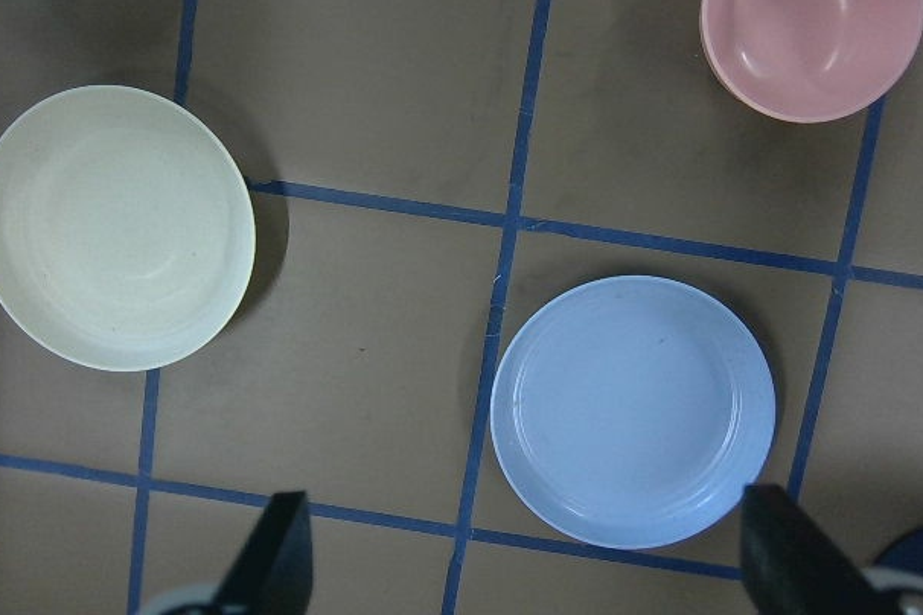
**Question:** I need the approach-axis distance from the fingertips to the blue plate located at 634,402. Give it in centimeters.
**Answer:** Something like 34.7 cm.

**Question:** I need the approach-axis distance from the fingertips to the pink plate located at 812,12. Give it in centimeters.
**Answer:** Something like 33.0 cm.

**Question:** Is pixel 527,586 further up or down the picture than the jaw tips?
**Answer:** Pixel 527,586 is further down in the picture.

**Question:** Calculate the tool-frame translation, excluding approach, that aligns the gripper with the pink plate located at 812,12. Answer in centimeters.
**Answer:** Shift 21.4 cm right and 17.9 cm up.

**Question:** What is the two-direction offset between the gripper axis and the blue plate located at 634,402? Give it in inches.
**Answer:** Move the gripper 4.2 in right and 3.6 in down.

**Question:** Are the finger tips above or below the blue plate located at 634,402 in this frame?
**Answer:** In the frame, the finger tips are below the blue plate located at 634,402.

